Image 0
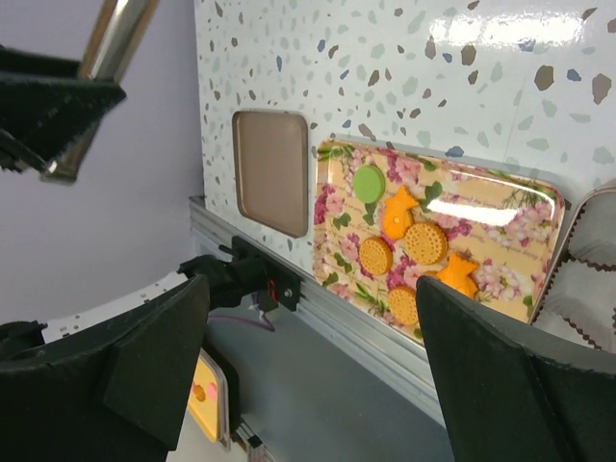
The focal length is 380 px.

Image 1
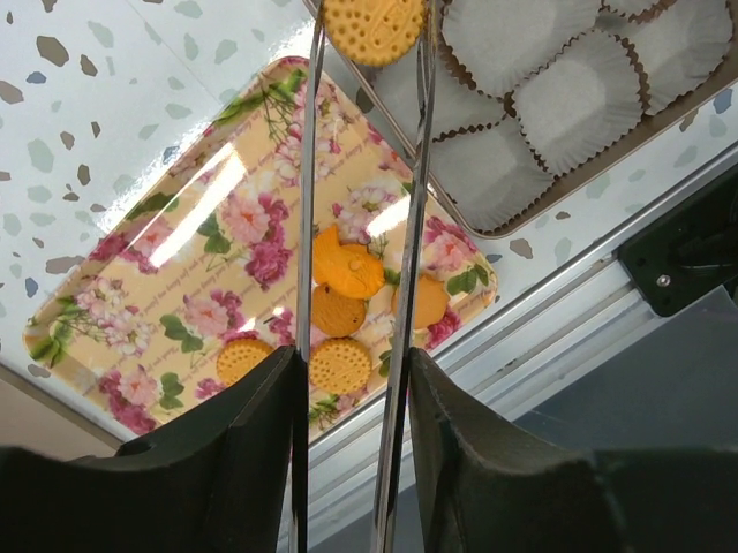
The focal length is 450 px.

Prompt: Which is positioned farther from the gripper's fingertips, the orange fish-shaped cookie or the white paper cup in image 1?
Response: the white paper cup

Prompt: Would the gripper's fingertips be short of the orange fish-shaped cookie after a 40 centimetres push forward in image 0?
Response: no

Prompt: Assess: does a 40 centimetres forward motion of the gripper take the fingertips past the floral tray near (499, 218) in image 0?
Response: yes

